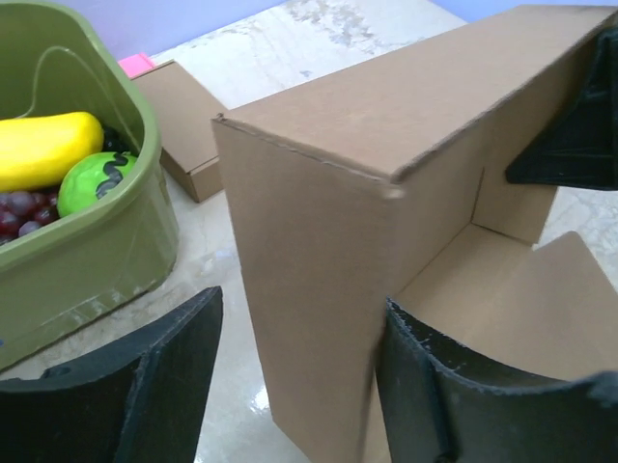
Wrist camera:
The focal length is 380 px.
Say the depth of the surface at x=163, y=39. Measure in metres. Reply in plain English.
It's 0.573 metres away.
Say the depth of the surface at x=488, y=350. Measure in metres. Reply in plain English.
It's 0.271 metres away.
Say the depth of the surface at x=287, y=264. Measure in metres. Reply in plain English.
It's 0.124 metres away.
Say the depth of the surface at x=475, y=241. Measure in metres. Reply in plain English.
It's 0.331 metres away.
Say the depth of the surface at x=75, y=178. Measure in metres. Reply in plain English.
It's 0.282 metres away.
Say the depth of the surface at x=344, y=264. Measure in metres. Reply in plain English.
It's 0.103 metres away.
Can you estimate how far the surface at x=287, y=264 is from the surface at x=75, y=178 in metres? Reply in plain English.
Just about 0.240 metres.
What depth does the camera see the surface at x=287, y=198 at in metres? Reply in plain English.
0.105 metres or so.
